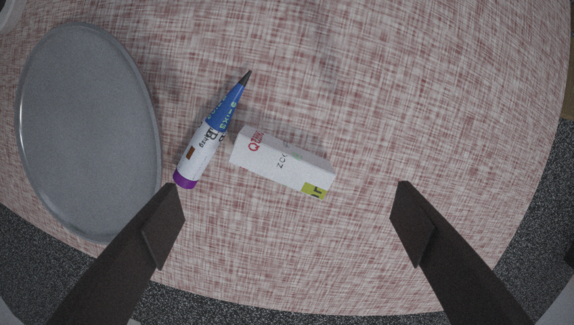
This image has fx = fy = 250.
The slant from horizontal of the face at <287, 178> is 0 degrees.
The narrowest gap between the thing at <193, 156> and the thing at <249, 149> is 9 mm.
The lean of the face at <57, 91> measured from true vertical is 90 degrees.
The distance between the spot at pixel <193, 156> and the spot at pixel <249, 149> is 41 mm.
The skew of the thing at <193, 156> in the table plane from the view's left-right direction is 54 degrees.
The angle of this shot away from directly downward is 19 degrees.
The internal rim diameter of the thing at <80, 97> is 195 mm.
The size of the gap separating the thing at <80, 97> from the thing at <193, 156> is 8 mm.
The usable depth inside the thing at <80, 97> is 16 mm.
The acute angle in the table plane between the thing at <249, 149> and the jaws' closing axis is 25 degrees.
